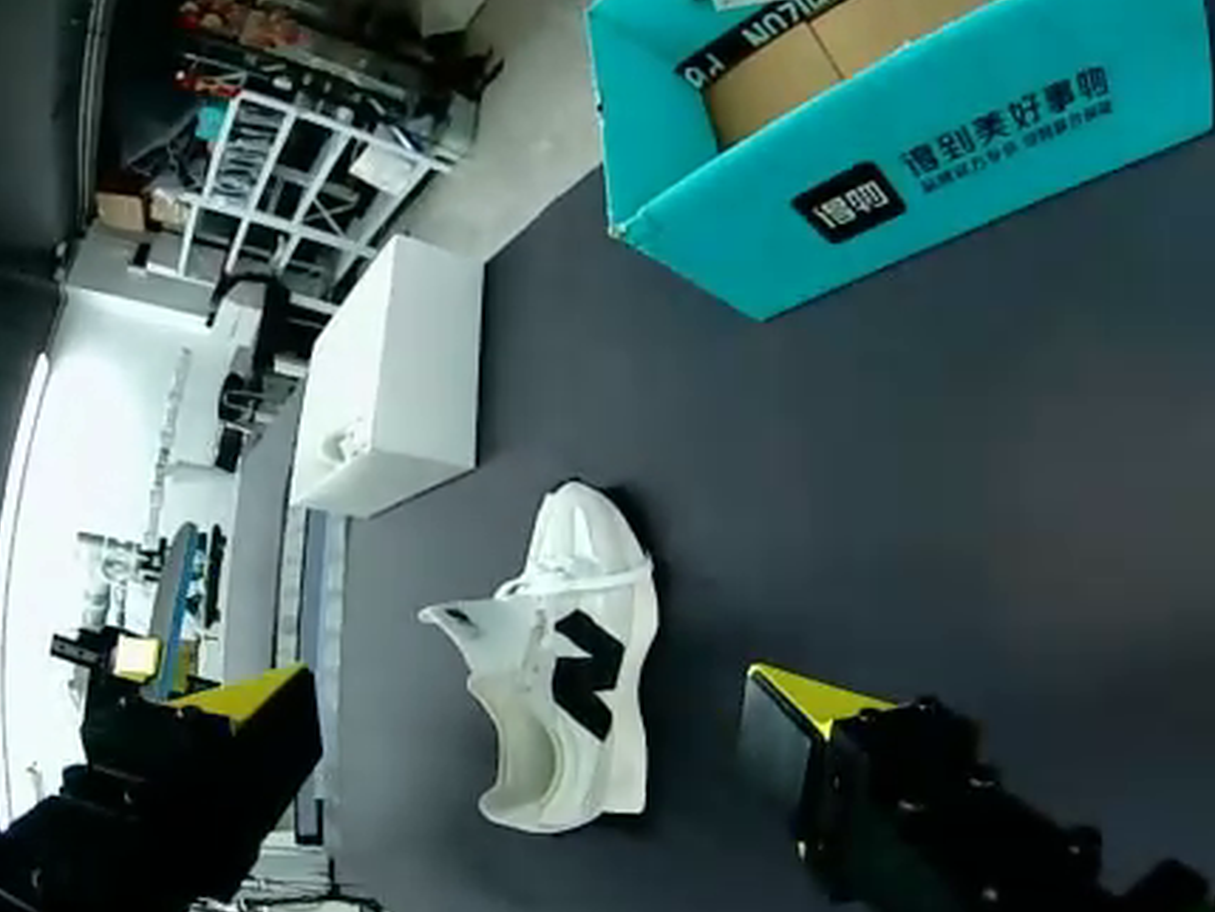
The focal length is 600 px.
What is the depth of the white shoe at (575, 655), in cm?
46.5
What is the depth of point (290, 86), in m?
2.575
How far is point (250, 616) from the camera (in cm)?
187.0
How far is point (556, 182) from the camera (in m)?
2.284
